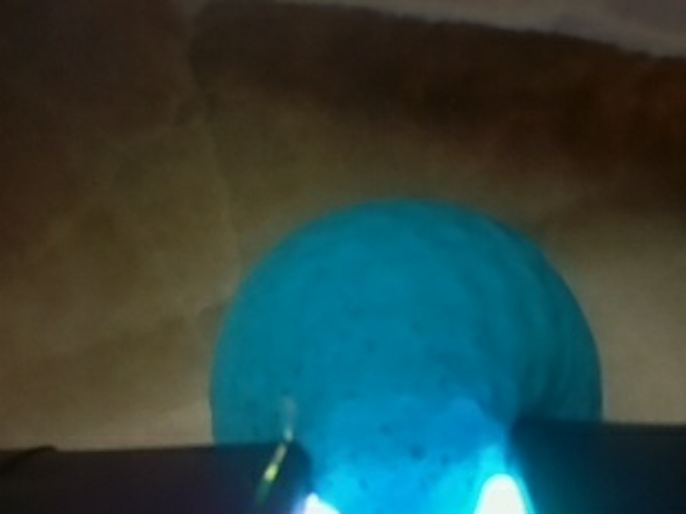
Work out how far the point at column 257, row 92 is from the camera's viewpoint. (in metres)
Depth: 0.073 m.

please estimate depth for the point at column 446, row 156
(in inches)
Around 3.2 in.

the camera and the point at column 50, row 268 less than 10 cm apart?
Yes.

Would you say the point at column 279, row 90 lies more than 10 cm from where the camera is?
No.

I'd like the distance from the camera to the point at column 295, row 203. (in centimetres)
I'd estimate 8.1 cm.

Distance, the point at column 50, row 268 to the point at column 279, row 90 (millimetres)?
Around 31 mm.

